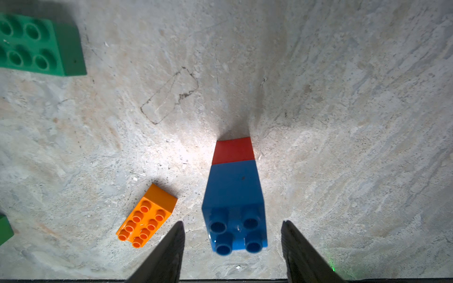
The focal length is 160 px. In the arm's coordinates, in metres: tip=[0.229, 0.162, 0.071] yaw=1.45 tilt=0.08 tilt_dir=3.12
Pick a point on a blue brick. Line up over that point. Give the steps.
Blue brick: pixel (233, 201)
Going straight down, the gripper lands at: (231, 230)
Offset right in the image ≈ 0.001 m
Offset up in the image ≈ 0.026 m
Image right, in the arm's axes = (cos(yaw), sin(yaw)) = (cos(1.45), sin(1.45)) = (0.121, 0.993)
Image up, in the arm's axes = (-sin(yaw), cos(yaw)) = (-0.993, 0.121)
Move = offset right × image right + offset up × image up = 0.001 × (0.121, 0.993) + 0.026 × (-0.993, 0.121) = (-0.026, 0.004) m
New position = tip + move = (0.229, 0.162) + (-0.026, 0.004) = (0.203, 0.166) m
Distance to move = √((-0.026)² + 0.004²) = 0.026 m
Already lined up (within 0.02 m)? 0.026 ≥ 0.02, so no
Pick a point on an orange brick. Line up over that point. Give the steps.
Orange brick: pixel (153, 210)
Going straight down, the gripper lands at: (231, 230)
Offset right in the image ≈ -0.077 m
Offset up in the image ≈ -0.038 m (measured in the arm's xy plane; from this camera angle, the point appears above the landing spot)
Image right, in the arm's axes = (cos(yaw), sin(yaw)) = (cos(1.45), sin(1.45)) = (0.121, 0.993)
Image up, in the arm's axes = (-sin(yaw), cos(yaw)) = (-0.993, 0.121)
Move = offset right × image right + offset up × image up = -0.077 × (0.121, 0.993) + (-0.038) × (-0.993, 0.121) = (0.028, -0.081) m
New position = tip + move = (0.229, 0.162) + (0.028, -0.081) = (0.257, 0.081) m
Distance to move = √(0.028² + (-0.081)²) = 0.086 m
Already lined up (within 0.02 m)? 0.086 ≥ 0.02, so no
